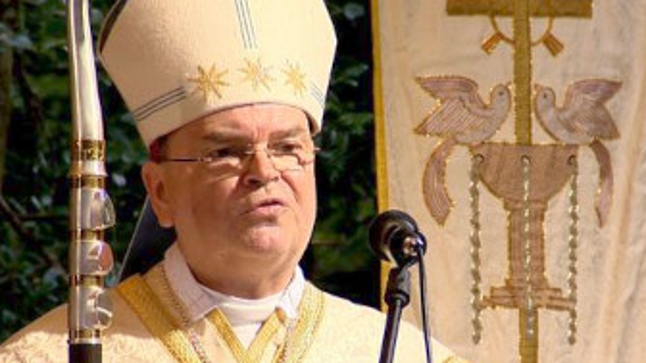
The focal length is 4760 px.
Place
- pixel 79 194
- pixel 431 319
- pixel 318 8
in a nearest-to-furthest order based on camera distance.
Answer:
1. pixel 79 194
2. pixel 318 8
3. pixel 431 319

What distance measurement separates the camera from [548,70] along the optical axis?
11853 millimetres

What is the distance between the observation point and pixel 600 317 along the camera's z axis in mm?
11868

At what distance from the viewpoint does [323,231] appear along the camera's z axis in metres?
16.6

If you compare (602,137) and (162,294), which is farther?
(602,137)

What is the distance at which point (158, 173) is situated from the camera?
877cm

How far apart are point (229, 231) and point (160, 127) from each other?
0.32 m

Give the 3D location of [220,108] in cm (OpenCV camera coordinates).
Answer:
(-19, -13, 864)

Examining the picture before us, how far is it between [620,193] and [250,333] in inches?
126

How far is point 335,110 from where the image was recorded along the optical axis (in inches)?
583

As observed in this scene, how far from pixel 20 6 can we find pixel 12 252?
2.84 feet

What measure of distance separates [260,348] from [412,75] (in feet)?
9.70

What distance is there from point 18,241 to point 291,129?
732cm

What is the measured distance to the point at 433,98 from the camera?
38.4ft

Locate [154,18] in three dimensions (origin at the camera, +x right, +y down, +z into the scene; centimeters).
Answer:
(-31, -31, 892)

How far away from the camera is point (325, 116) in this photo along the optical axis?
1478cm

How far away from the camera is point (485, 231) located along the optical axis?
1174cm

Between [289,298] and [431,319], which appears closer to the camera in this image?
[289,298]

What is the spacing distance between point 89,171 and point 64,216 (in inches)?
309

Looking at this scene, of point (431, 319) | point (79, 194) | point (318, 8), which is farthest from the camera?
point (431, 319)

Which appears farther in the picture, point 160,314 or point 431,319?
point 431,319

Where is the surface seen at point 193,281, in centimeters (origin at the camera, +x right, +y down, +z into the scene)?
(-24, 19, 890)

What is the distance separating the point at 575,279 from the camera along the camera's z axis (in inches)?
466
